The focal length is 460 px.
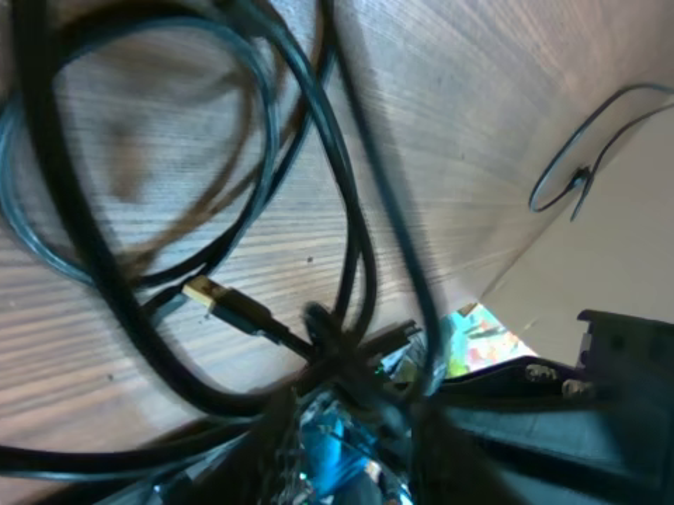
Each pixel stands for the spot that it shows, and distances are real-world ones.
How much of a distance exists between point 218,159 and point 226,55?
0.041 m

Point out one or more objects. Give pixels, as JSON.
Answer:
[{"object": "small gold-coloured metal plug", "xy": [215, 298]}]

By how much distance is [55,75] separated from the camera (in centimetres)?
11.7

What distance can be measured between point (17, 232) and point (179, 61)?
70mm

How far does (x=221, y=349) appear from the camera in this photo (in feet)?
0.979

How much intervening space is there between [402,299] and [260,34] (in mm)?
404

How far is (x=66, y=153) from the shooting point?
132 mm

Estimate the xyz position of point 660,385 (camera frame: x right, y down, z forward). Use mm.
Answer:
(96, 40, 129)

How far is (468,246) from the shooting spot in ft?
1.801

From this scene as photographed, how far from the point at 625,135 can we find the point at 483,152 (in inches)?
20.53

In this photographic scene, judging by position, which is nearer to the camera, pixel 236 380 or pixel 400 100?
pixel 400 100

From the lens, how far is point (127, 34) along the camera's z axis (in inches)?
4.74

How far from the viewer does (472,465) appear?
6.3 centimetres

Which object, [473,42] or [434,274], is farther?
[434,274]

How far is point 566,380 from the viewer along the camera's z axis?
15.4 centimetres

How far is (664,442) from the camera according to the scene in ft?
0.406

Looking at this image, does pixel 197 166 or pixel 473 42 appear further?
pixel 473 42

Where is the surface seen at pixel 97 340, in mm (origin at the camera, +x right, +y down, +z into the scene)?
(-106, 39, 206)
